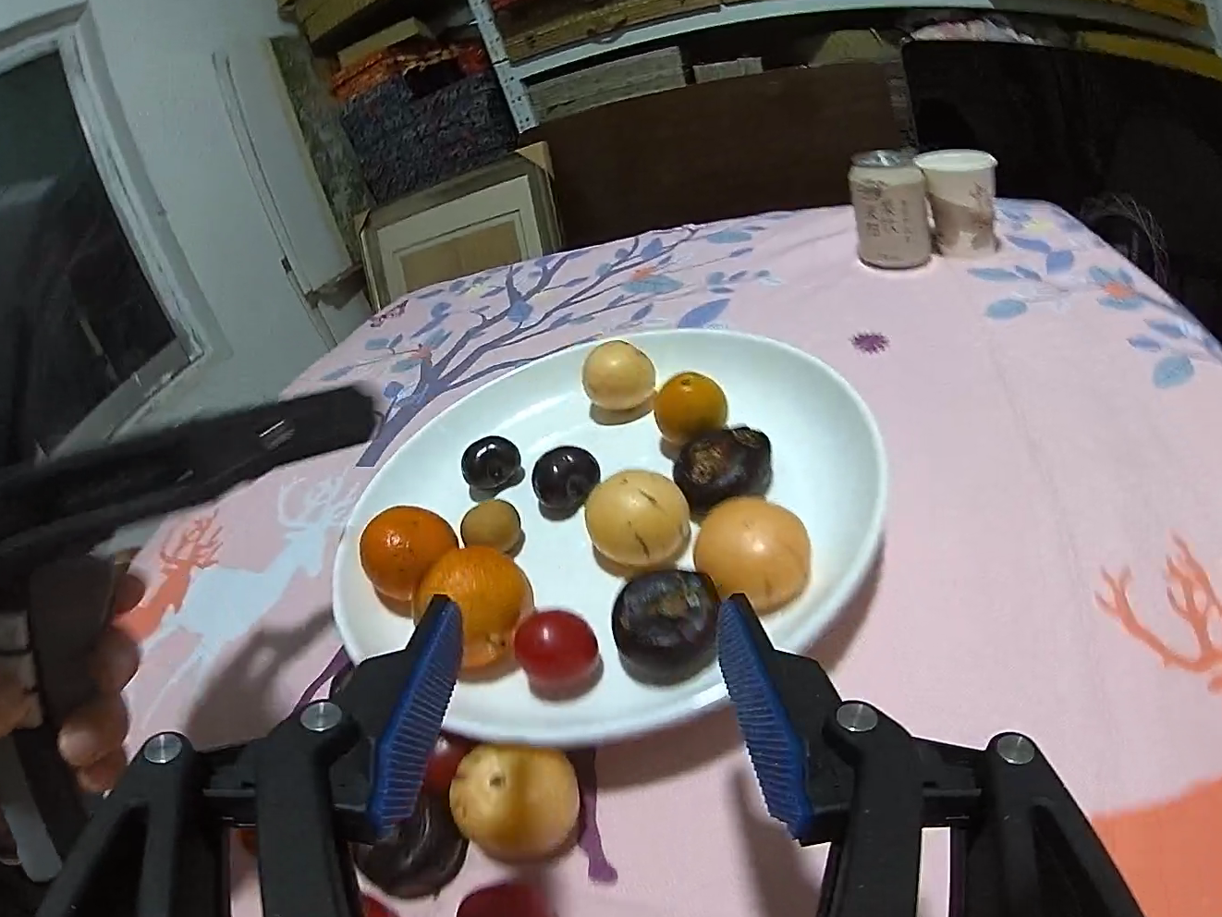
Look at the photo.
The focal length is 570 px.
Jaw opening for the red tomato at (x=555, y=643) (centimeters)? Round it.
~3 centimeters
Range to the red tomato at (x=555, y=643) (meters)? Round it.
~0.19 meters
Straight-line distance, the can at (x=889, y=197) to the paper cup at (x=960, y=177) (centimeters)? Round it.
~7 centimeters
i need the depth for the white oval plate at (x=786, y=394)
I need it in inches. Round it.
~11 inches
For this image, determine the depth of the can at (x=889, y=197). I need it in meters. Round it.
~0.36 meters
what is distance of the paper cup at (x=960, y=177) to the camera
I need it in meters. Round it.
~0.34 meters
